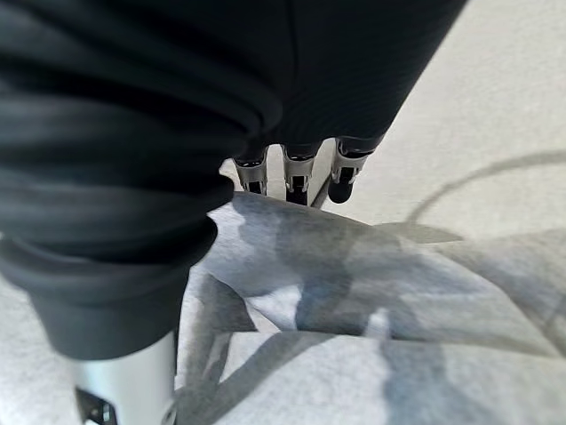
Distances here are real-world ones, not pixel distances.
distance from the point at [318, 260] to the point at [130, 360] is roughly 0.087 m
Along the camera's viewing axis, the point at [130, 360] is 0.056 m out.
The distance from the camera to the point at [377, 54] comes out to 0.069 m.
The point at [322, 380] and the point at [398, 51] differ in depth, and the closer of them is the point at [398, 51].
In camera coordinates, the point at [318, 258] has a depth of 0.128 m.
From the camera, the point at [318, 260] is more distant than the point at [368, 117] by 0.032 m.
From the point at [377, 54] to the point at [398, 51] it is 0.005 m.
